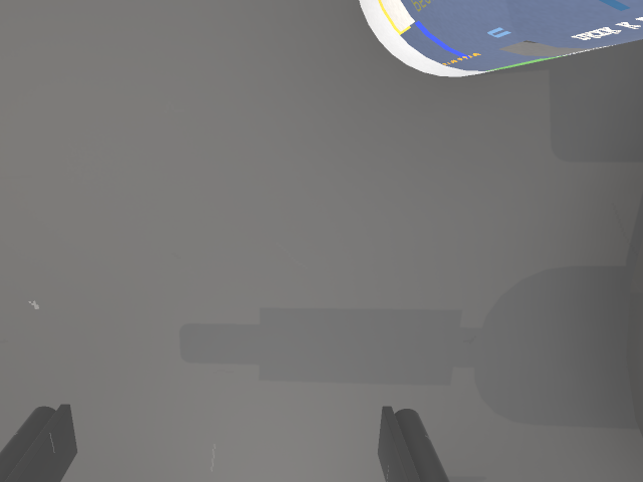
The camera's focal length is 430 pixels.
Operator: Estimate the depth separation of pixel (573, 477) relative to pixel (296, 230).
Robot: 0.033 m
Operator: How far is pixel (210, 189) from me, looking through this camera?
Robot: 0.113 m
Operator: How far away from the viewer does pixel (134, 98) sit?
Robot: 0.105 m
Operator: Is it more than 0.05 m from the camera to pixel (23, 290)? True or false?
Robot: true
Operator: In this image, is pixel (109, 76) over 0.2 m away from the camera? True or false?
Robot: false
Operator: From the camera, how far is pixel (486, 352)?
Robot: 0.135 m
